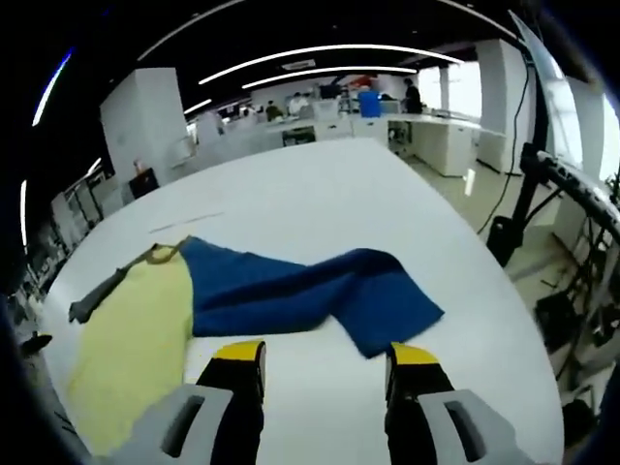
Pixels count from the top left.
<question>At what distance from the camera does the blue sleeve seen at x=320, y=295 appear?
(A) 43.1 centimeters
(B) 20.3 centimeters</question>
<answer>(B)</answer>
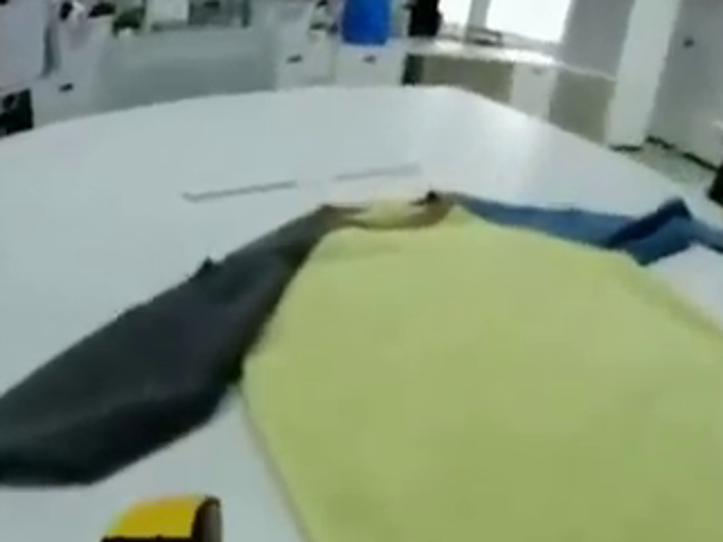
<question>At what distance from the camera does the shirt seen at x=501, y=426 appear?
(A) 23.7 centimeters
(B) 34.6 centimeters</question>
<answer>(A)</answer>
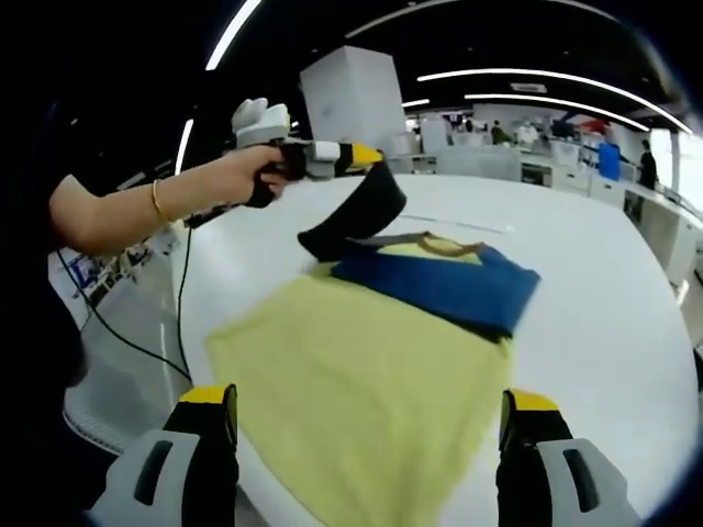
<question>At what distance from the camera does the blue panel seen at x=439, y=283 appear?
(A) 17.9 centimeters
(B) 52.6 centimeters
(C) 30.6 centimeters</question>
<answer>(C)</answer>
